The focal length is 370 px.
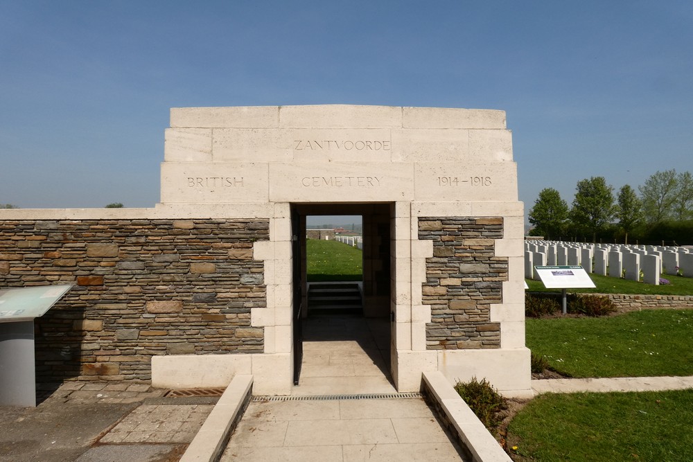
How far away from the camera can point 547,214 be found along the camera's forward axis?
145 feet

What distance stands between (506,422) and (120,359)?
5.79 metres

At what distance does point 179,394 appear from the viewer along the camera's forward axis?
5500 millimetres

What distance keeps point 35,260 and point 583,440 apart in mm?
8065

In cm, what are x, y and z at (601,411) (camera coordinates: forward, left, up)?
(520, -362, -256)

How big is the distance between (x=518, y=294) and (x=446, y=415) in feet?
7.59

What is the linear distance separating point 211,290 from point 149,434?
201 cm

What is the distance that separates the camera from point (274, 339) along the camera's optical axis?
571 cm

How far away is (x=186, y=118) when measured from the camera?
569 centimetres

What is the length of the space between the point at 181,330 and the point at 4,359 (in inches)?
90.4

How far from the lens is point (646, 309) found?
10.9 m

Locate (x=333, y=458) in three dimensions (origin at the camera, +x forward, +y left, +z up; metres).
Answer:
(4.07, 0.14, -2.53)

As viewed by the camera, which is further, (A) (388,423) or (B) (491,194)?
(B) (491,194)

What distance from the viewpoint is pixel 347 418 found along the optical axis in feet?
16.2

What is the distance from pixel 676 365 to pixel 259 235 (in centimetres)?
795

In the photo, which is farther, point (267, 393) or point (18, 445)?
point (267, 393)

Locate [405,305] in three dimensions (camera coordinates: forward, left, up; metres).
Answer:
(5.79, -0.93, -1.17)

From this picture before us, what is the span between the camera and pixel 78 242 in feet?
18.5

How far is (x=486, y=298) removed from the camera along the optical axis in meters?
5.84

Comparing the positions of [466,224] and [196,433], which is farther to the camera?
[466,224]

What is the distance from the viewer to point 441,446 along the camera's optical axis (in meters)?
4.29
